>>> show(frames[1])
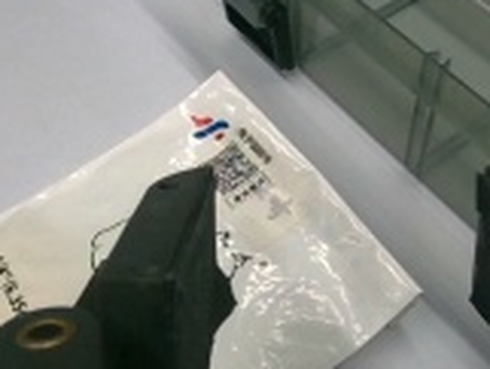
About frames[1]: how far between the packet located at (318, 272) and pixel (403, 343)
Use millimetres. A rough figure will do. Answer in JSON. {"estimate_mm": 24}
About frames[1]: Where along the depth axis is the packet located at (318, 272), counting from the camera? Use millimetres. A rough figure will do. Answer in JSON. {"estimate_mm": 144}
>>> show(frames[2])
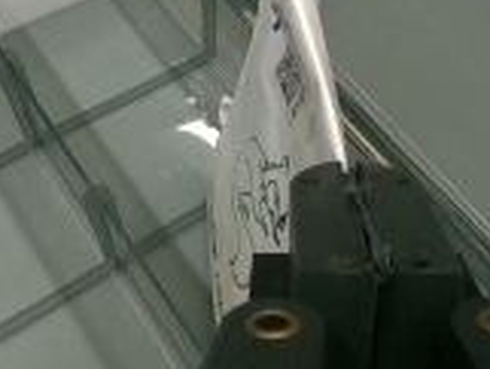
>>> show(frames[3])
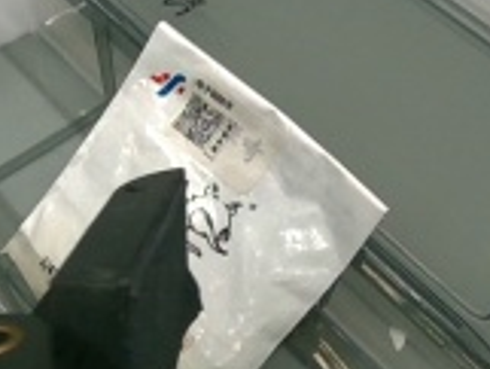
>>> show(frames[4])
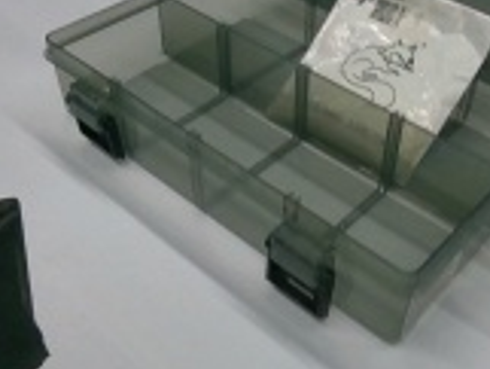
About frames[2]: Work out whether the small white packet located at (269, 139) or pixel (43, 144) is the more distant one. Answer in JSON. {"estimate": "pixel (43, 144)"}
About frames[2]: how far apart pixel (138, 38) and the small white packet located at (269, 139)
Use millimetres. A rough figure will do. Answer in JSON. {"estimate_mm": 123}
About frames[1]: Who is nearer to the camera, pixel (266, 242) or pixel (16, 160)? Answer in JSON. {"estimate": "pixel (266, 242)"}
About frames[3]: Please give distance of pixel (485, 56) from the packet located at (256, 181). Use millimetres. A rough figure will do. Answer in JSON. {"estimate_mm": 128}
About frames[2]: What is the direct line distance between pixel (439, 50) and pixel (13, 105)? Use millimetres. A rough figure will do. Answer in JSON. {"estimate_mm": 142}
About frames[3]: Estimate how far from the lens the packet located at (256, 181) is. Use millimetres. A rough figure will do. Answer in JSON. {"estimate_mm": 165}
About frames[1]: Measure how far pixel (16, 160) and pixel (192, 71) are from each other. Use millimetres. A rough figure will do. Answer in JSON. {"estimate_mm": 54}
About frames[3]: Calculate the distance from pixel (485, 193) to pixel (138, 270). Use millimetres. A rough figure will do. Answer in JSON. {"estimate_mm": 164}
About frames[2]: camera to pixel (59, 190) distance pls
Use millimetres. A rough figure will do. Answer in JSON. {"estimate_mm": 198}
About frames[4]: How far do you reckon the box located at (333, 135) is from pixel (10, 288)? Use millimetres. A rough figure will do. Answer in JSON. {"estimate_mm": 217}
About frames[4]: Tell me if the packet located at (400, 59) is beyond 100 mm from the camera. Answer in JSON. {"estimate": true}
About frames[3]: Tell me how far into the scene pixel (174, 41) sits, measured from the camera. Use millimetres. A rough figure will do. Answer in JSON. {"estimate_mm": 174}
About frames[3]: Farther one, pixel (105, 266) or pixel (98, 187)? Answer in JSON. {"estimate": "pixel (98, 187)"}
